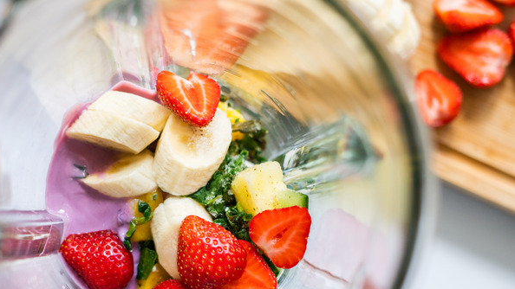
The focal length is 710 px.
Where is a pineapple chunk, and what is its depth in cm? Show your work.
Location: (264, 189)
Edge pixels: (231, 183), (307, 198)
Size in pixels = √((307 - 231)² + (198 - 183)²) = 77 px
True size ≈ 3.5 cm
Depth = focal length × true size / size in pixels = 710 × 3.5 / 77 = 32.3 cm
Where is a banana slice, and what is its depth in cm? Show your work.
Location: (112, 131)
Edge pixels: (72, 125), (157, 138)
Size in pixels = √((157 - 72)² + (138 - 125)²) = 86 px
True size ≈ 3.8 cm
Depth = focal length × true size / size in pixels = 710 × 3.8 / 86 = 31.4 cm
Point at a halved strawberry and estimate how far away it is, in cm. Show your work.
Location: (207, 254)
Edge pixels: (183, 221), (228, 281)
Size in pixels = √((228 - 183)² + (281 - 221)²) = 75 px
True size ≈ 3.3 cm
Depth = focal length × true size / size in pixels = 710 × 3.3 / 75 = 31.2 cm
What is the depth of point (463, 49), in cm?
48.1
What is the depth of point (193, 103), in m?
0.32
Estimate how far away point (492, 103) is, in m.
0.49
